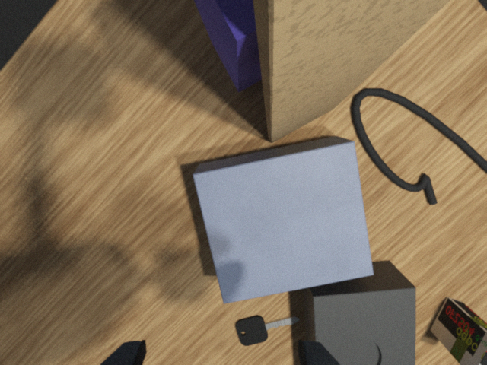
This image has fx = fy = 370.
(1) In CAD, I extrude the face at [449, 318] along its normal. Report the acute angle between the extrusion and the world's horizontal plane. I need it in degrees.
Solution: 0°
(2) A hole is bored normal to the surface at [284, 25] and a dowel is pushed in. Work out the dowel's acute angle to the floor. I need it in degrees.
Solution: 10°
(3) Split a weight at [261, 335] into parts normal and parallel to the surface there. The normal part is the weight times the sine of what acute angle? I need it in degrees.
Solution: 90°
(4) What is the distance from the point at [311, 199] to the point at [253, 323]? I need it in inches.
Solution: 5.4 in
